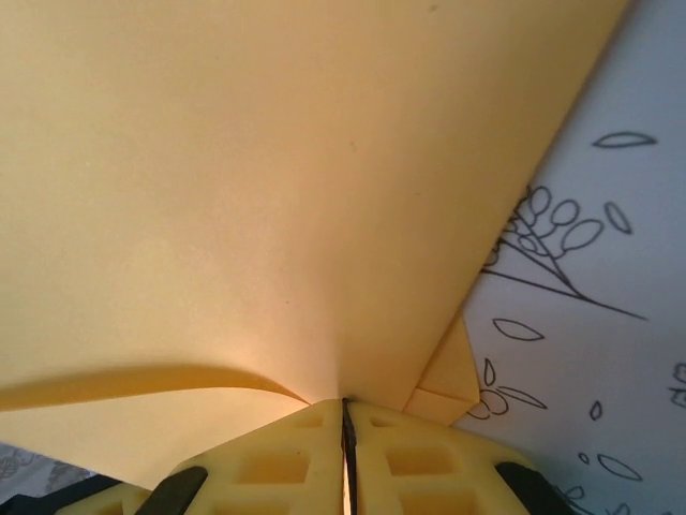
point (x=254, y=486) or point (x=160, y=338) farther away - Point (x=160, y=338).
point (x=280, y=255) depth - 7.6 centimeters.
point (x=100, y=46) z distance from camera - 6.7 centimeters.
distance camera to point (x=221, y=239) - 7.8 centimeters.
